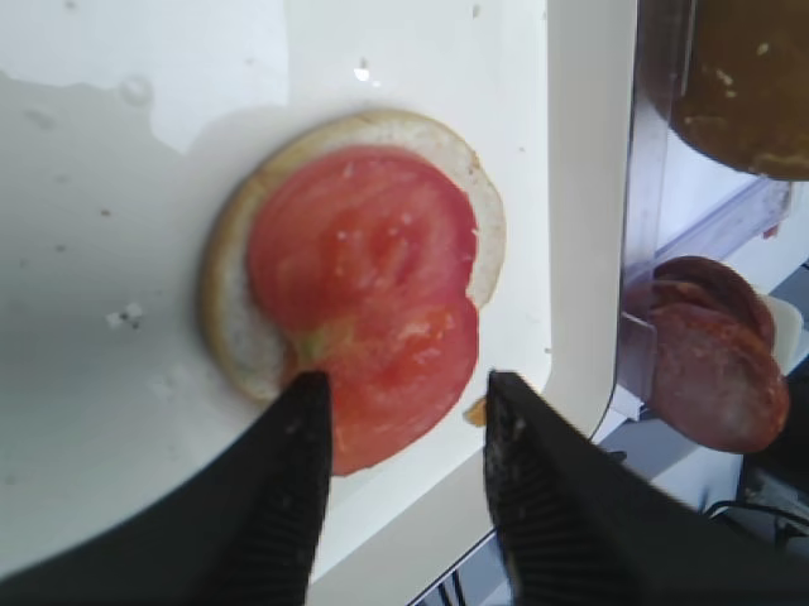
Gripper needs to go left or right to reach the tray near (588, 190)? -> Right
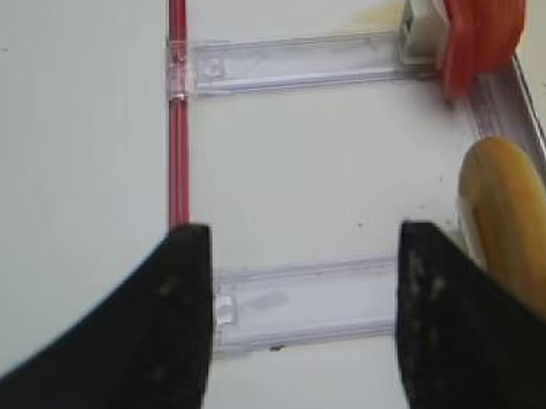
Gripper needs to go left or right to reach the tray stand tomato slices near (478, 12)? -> Right
